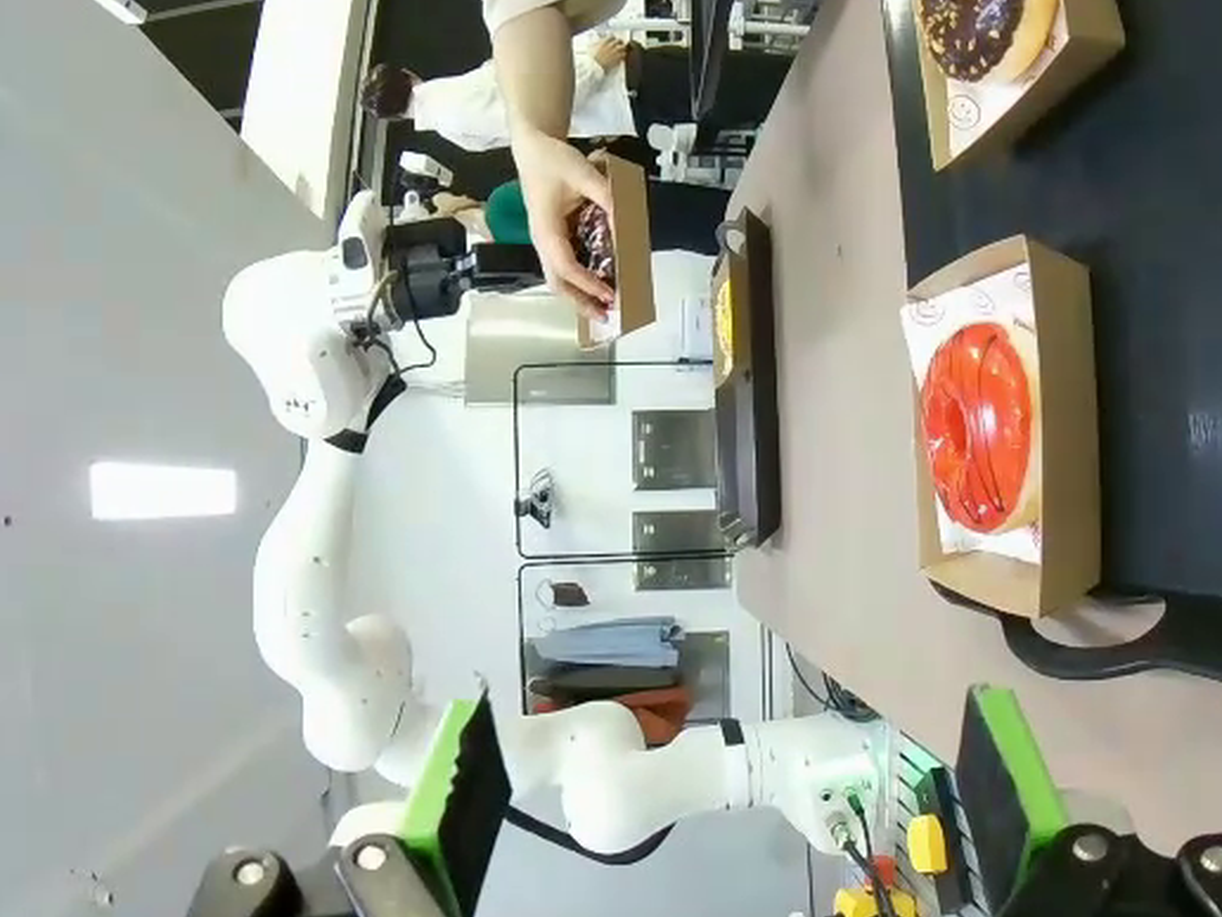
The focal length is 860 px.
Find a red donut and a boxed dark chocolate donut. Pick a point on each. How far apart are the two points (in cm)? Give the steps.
Red donut: pixel (979, 394), depth: about 34.1 cm
Boxed dark chocolate donut: pixel (1017, 13), depth: about 29.0 cm
Difference in the image plane: about 14.8 cm
Depth difference = 34.1 - 29.0 = 5.1 cm
Total distance = sqrt(difference in the image plane^2 + depth difference^2) = sqrt(14.8^2 + 5.1^2) = 15.7 cm
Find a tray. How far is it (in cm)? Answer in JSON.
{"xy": [1173, 174], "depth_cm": 25.0}
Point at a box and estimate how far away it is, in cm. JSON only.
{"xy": [974, 119], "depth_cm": 33.9}
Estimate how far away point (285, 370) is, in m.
0.715
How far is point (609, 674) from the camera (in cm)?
406.9
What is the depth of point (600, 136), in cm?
241.5
